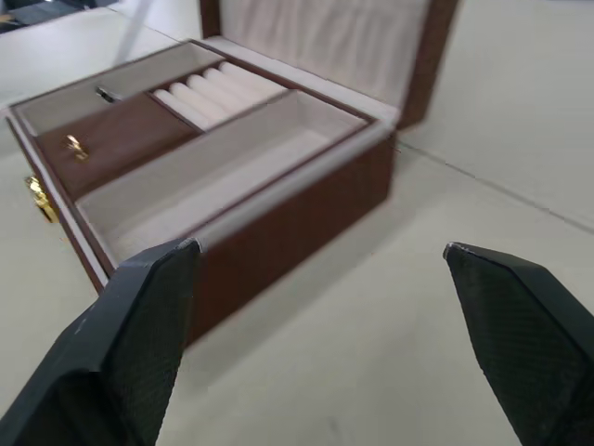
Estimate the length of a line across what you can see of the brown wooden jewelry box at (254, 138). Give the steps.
Physical size ≈ 20.8 cm
Edge pixels: (71, 241), (448, 30)
Size in the image = √((448 − 71)² + (241 − 30)²) = 432 px
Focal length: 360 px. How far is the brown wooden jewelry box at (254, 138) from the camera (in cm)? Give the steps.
Distance = focal length × physical size ÷ size in the image = 360 × 20.8 ÷ 432 = 17.3 cm
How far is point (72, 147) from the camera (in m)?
0.208
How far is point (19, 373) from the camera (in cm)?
17.6
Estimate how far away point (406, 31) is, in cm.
20.2
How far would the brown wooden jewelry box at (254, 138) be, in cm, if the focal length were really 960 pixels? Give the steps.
Distance = focal length × physical size ÷ size in the image = 960 × 20.8 ÷ 432 = 46.2 cm
